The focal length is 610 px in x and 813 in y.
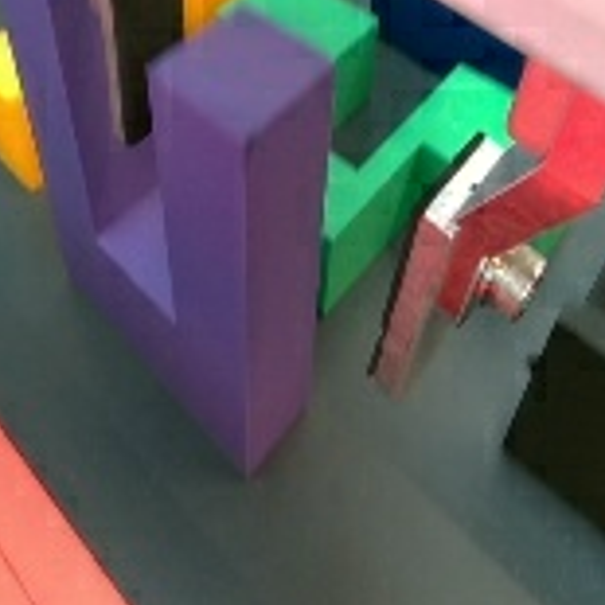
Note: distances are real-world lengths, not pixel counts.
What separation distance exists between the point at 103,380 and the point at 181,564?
6.1 centimetres

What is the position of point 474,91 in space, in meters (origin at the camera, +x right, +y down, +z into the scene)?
(0.067, -0.063, 0.257)

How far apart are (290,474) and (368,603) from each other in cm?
3.8

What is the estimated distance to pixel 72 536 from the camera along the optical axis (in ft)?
0.41

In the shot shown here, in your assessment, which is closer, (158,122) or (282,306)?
(158,122)

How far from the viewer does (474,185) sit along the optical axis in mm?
102

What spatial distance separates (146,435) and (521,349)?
13.5cm

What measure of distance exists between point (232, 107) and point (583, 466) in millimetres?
131

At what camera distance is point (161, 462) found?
0.20m

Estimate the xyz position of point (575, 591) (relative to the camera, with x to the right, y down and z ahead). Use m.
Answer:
(0.079, 0.063, 0.184)

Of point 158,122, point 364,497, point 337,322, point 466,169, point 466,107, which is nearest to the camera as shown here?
point 466,169

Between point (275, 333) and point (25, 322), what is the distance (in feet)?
0.37

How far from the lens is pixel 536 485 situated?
0.660 feet

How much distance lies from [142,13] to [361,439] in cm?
12.0

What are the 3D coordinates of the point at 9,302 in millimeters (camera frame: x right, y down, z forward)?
(-114, 0, 225)

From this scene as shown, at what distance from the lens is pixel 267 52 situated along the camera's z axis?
5.44 inches

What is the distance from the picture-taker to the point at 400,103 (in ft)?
0.99

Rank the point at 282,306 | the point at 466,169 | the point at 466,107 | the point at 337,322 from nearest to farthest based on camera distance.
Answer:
the point at 466,169 < the point at 282,306 < the point at 337,322 < the point at 466,107

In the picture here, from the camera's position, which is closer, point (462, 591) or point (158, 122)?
point (158, 122)

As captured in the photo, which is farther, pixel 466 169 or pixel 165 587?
pixel 165 587

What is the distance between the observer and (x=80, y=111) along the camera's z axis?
0.17 metres

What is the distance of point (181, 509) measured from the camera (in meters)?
0.19

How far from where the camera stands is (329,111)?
143mm
